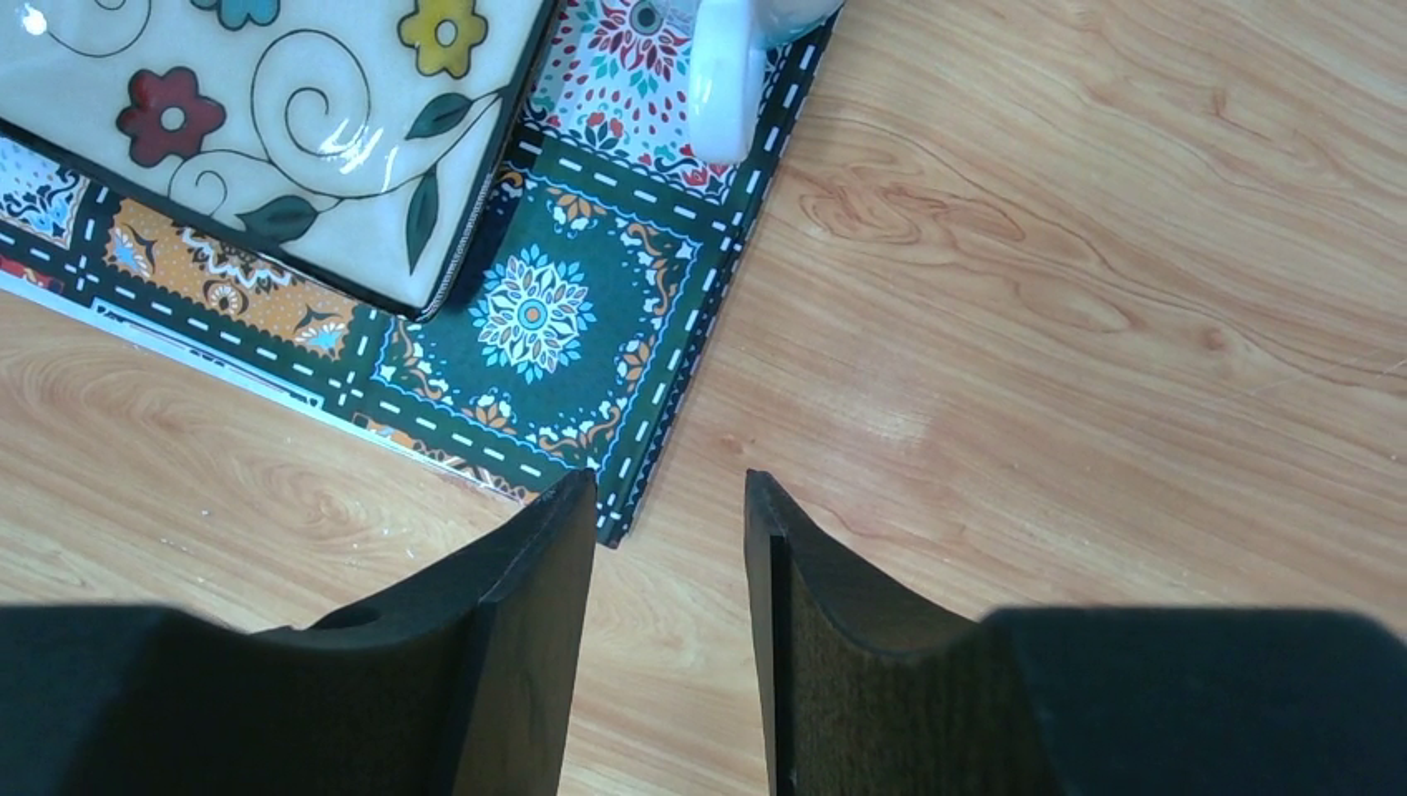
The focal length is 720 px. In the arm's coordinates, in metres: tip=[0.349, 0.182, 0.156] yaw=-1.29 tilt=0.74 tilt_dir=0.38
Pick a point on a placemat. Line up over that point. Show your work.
Placemat: at (525, 390)
Going straight down, the gripper lands at: (712, 399)
Error right in the image ≈ -0.075 m
Error up in the image ≈ 0.004 m
Image right, in the arm's axes = (cos(yaw), sin(yaw)) = (cos(-1.29), sin(-1.29)) = (0.277, -0.961)
Image up, in the arm's axes = (-sin(yaw), cos(yaw)) = (0.961, 0.277)
Move = error right · image right + error up · image up = -0.075 · (0.277, -0.961) + 0.004 · (0.961, 0.277) = (-0.017, 0.073) m
New position = tip + move = (0.349, 0.182) + (-0.017, 0.073) = (0.332, 0.255) m
Distance to move = √((-0.017)² + 0.073²) = 0.075 m
Lined up before the move (within 0.02 m)? 0.075 ≥ 0.02, so no
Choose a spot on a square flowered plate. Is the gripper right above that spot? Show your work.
Square flowered plate: at (301, 123)
Going straight down, the gripper lands at: (712, 399)
Error right in the image ≈ -0.154 m
Error up in the image ≈ 0.105 m
Image right, in the arm's axes = (cos(yaw), sin(yaw)) = (cos(-1.29), sin(-1.29)) = (0.277, -0.961)
Image up, in the arm's axes = (-sin(yaw), cos(yaw)) = (0.961, 0.277)
Move = error right · image right + error up · image up = -0.154 · (0.277, -0.961) + 0.105 · (0.961, 0.277) = (0.058, 0.177) m
New position = tip + move = (0.349, 0.182) + (0.058, 0.177) = (0.407, 0.359) m
Distance to move = √(0.058² + 0.177²) = 0.186 m
Lined up (within 0.02 m)? 0.186 ≥ 0.02, so no
